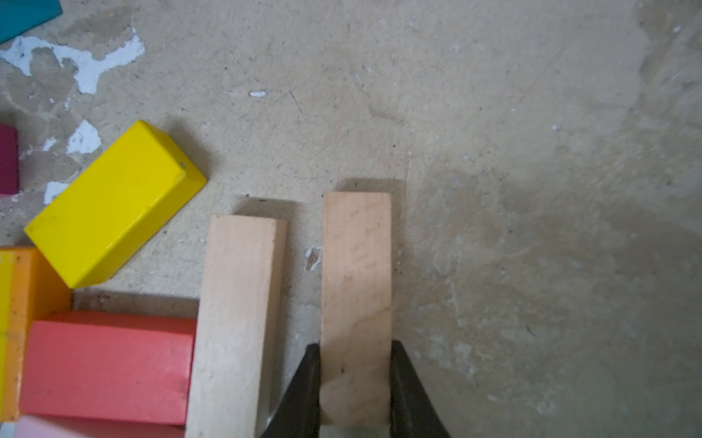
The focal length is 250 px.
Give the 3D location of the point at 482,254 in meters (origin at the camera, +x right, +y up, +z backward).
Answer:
(0.054, -0.014, -0.100)

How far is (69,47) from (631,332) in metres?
0.264

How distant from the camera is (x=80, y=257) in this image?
90mm

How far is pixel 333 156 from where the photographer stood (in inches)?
4.13

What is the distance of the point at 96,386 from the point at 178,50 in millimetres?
128

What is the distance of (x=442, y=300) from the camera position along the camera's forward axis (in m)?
0.100

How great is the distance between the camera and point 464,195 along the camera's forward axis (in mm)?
102

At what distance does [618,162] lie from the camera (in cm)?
10.2

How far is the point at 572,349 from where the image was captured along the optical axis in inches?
3.85

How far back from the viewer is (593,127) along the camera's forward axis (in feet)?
0.337

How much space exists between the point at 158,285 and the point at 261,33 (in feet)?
0.365

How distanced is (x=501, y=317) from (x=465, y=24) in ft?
0.382

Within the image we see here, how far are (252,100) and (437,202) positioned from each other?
8.9 centimetres

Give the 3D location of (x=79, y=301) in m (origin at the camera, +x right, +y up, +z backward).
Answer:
(-0.114, -0.033, -0.104)

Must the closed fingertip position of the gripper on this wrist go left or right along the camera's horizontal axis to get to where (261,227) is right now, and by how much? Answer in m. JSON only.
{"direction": "left", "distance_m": 0.031}

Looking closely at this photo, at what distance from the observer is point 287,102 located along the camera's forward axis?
0.107 m

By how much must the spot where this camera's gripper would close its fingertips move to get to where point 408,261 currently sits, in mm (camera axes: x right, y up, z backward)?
(25, 33, -7)

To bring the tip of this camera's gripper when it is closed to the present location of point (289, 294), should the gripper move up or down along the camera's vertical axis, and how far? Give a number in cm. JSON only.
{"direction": "up", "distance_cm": 2.0}

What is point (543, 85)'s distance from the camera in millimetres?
104

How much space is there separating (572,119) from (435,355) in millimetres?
107

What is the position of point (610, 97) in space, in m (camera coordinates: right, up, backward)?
(0.109, 0.047, -0.104)

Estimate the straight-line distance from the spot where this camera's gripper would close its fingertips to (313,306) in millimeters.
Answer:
23
